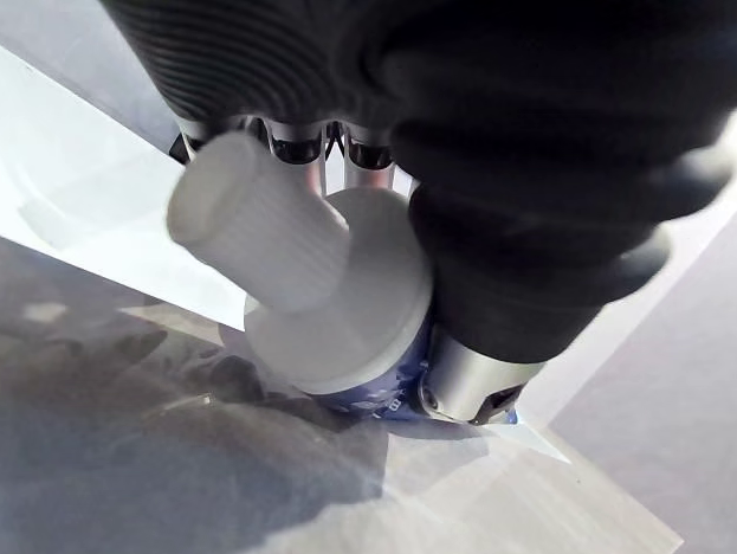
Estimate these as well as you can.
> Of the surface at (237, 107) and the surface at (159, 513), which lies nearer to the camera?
the surface at (237, 107)
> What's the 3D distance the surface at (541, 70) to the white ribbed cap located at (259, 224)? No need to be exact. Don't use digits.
five centimetres
